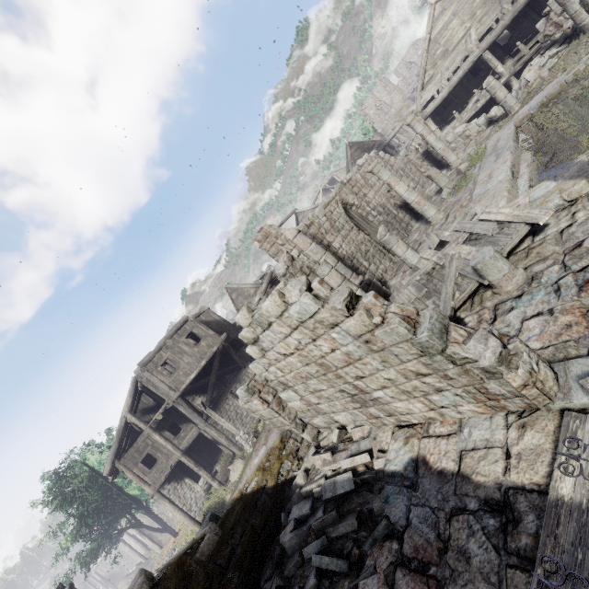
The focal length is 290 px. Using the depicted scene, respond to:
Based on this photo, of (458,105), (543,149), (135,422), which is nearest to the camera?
(543,149)

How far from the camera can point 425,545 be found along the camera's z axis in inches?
170

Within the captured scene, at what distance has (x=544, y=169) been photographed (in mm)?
9188

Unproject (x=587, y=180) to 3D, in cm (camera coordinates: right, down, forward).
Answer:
(631, -245, 634)

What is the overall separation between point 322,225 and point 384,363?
373 inches

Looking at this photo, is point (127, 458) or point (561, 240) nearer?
point (561, 240)

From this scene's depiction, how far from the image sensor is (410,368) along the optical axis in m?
5.03

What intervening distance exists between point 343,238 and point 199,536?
38.5 ft

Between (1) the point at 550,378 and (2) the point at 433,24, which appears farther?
(2) the point at 433,24

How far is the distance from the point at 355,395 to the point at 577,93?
1318cm

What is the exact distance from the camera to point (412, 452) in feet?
18.7

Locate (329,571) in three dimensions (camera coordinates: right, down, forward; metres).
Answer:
(0.64, 5.01, 5.33)

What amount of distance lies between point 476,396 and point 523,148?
11641 millimetres

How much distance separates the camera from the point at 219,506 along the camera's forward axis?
1795 cm

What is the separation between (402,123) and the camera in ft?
134

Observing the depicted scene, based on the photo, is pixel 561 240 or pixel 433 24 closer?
pixel 561 240

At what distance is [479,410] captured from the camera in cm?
491

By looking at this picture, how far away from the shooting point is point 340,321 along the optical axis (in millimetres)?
5078

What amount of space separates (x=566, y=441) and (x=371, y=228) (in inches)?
517

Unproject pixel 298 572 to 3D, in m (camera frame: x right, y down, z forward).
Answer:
(0.08, 5.54, 5.86)

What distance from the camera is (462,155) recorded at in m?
18.4

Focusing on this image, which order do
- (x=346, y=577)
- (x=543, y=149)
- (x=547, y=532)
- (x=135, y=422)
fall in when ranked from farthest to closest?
1. (x=135, y=422)
2. (x=543, y=149)
3. (x=346, y=577)
4. (x=547, y=532)

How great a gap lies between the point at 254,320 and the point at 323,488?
12.7ft
